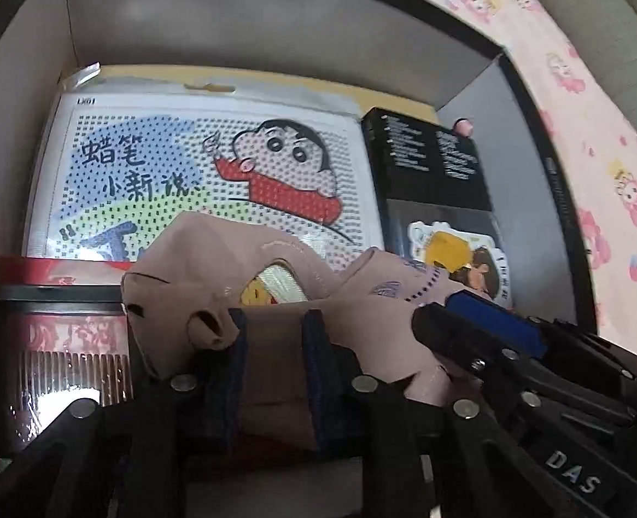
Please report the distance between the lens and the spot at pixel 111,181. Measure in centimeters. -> The spot at pixel 111,181 sits 12.3 centimeters from the camera.
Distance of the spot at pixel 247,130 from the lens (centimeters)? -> The estimated depth of the spot at pixel 247,130 from the camera is 15.4 centimeters.
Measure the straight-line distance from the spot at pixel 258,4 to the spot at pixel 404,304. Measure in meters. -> A straight line from the spot at pixel 258,4 to the spot at pixel 404,304 would be 0.176 meters long.
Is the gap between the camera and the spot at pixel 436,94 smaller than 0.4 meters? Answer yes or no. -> Yes.
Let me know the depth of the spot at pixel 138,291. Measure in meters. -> From the lens, the spot at pixel 138,291 is about 0.087 meters away.
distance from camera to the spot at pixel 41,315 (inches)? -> From the lens, the spot at pixel 41,315 is about 3.7 inches away.
